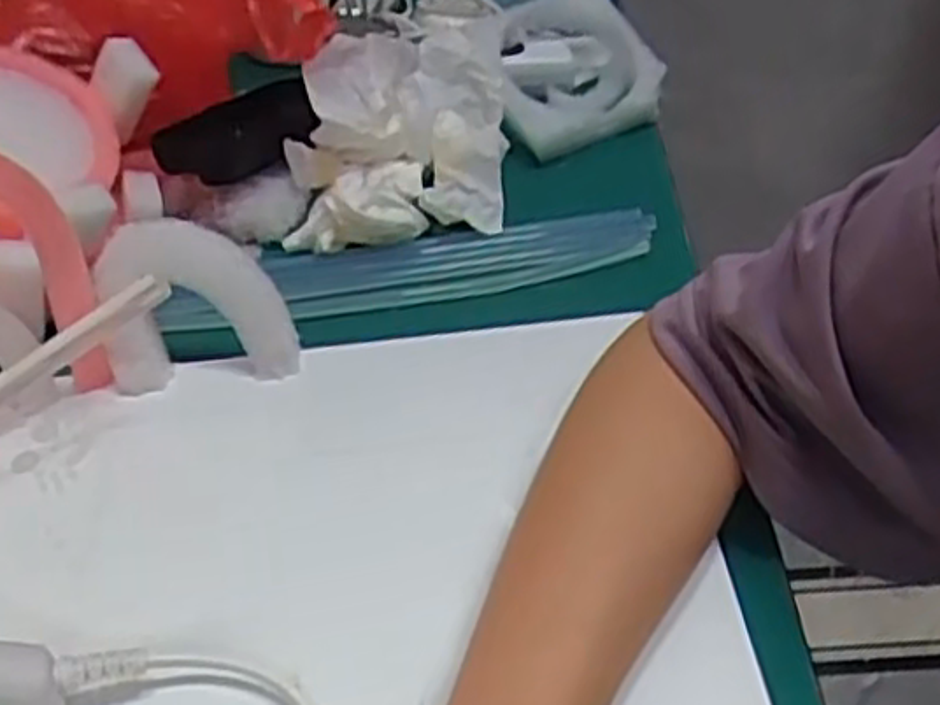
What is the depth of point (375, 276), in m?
0.527
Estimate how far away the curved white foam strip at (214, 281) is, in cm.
46.2
